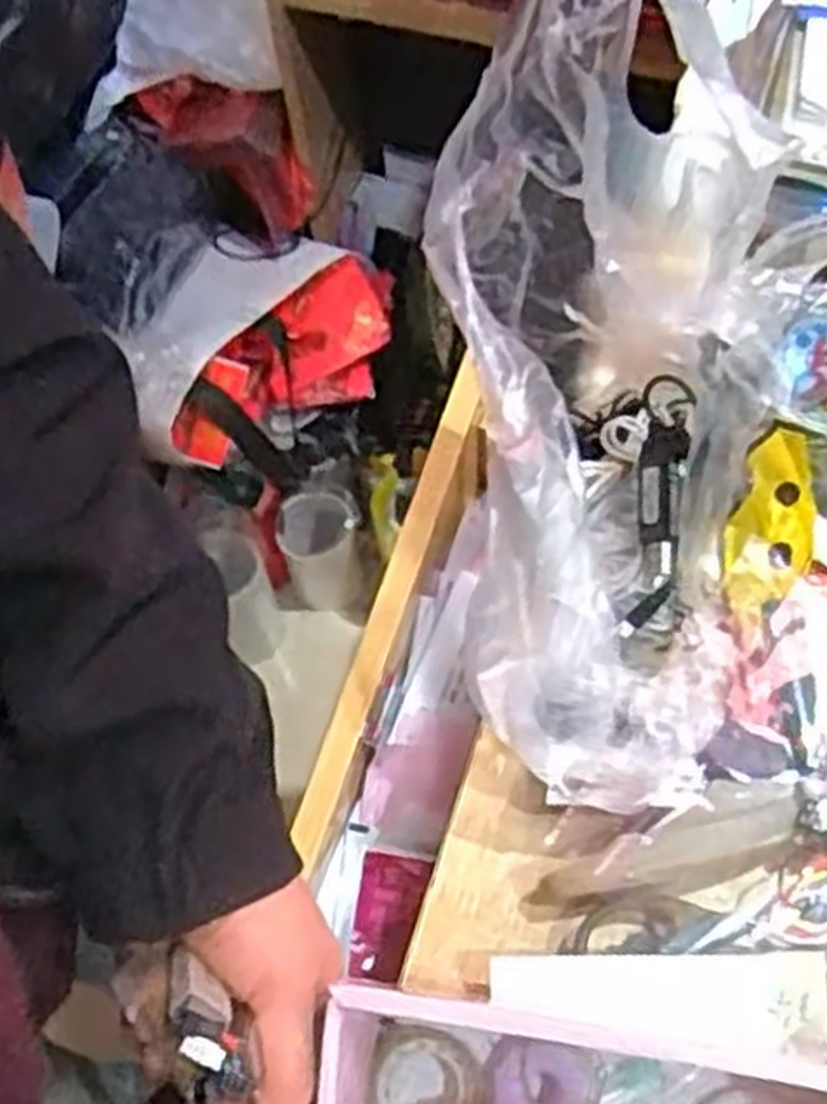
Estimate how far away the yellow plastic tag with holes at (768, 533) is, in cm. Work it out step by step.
Edges: (778, 426), (759, 615)
Physical size: about 7.9 cm
Apparent size = sqrt((778 - 759)^2 + (615 - 426)^2) = 190 px
Focal length: about 1170 px
Distance = focal length * physical size / apparent size = 1170 * 7.9 / 190 = 48.6 cm
